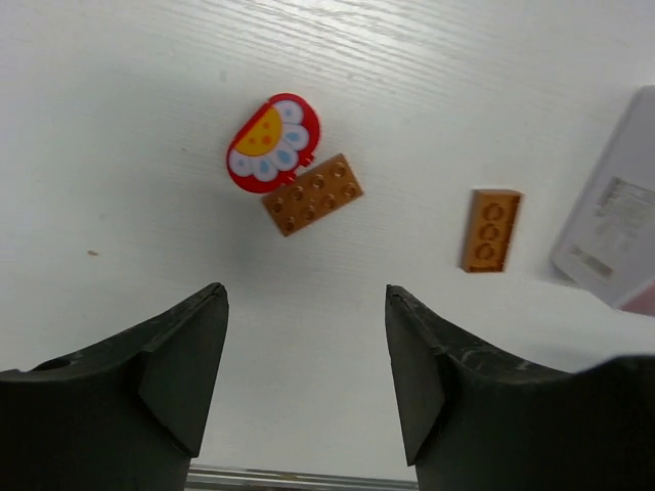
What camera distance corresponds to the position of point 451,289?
32.9 centimetres

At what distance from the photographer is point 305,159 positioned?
24.1 centimetres

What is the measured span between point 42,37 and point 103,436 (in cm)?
25.3

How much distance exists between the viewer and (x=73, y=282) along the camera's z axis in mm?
291

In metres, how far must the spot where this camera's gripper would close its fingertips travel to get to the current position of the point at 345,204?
0.140

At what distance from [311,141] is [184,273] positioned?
5.50 inches

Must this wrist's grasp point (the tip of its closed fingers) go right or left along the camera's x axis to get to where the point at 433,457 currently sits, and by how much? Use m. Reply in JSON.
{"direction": "right", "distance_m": 0.031}

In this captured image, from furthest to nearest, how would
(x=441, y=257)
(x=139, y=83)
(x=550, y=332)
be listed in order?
(x=550, y=332) > (x=441, y=257) > (x=139, y=83)

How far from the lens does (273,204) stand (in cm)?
27.1

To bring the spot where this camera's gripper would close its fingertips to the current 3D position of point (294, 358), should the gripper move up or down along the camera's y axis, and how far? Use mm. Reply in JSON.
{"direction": "down", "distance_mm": 76}

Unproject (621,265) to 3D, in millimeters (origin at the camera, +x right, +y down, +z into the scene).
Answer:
(199, 11, 261)

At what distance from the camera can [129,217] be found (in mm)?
276

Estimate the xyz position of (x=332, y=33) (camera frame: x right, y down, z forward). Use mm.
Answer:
(7, -131, 242)

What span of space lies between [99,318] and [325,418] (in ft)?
0.706

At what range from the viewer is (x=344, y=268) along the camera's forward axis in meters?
0.310

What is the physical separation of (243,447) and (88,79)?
12.99 inches

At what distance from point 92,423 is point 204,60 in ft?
0.755

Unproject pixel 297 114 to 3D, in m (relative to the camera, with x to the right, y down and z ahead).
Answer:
(-0.013, -0.077, 0.229)

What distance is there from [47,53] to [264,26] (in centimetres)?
12.7

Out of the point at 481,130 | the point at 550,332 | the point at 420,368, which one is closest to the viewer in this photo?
the point at 420,368

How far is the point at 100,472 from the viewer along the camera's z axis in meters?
0.069

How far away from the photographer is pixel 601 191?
0.948 ft

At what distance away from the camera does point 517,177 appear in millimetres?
294

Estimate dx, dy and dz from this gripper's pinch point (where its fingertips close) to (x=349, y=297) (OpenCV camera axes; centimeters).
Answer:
(2.9, 2.1, 17.2)

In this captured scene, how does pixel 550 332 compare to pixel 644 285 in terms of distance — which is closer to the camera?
pixel 644 285

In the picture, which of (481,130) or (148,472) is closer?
(148,472)

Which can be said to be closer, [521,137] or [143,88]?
[143,88]
